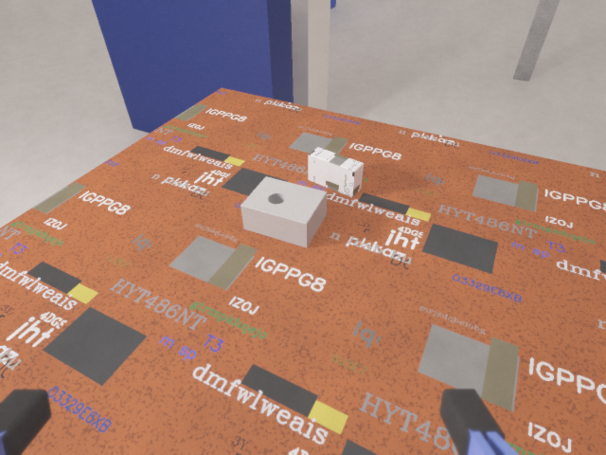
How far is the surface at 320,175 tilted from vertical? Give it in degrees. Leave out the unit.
0

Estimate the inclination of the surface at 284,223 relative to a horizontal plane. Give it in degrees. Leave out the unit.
89

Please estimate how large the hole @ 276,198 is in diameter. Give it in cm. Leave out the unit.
1.5

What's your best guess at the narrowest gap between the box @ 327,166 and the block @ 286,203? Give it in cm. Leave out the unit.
3.6

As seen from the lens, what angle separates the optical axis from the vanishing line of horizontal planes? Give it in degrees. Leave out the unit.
42

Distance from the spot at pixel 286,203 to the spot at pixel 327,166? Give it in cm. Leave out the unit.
7.0

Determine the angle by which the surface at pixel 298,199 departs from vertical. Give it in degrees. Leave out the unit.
90

